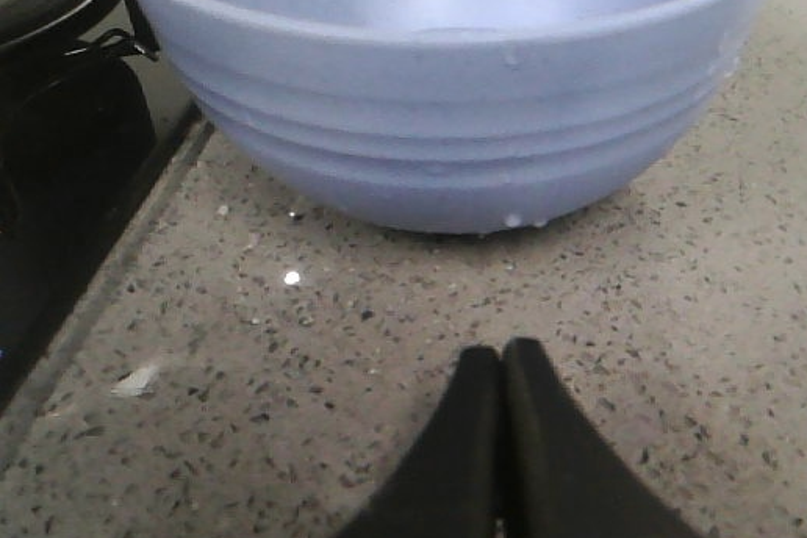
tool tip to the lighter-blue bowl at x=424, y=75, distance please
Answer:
Measured at the fingertips, my distance to the lighter-blue bowl at x=424, y=75 is 5.3 cm.
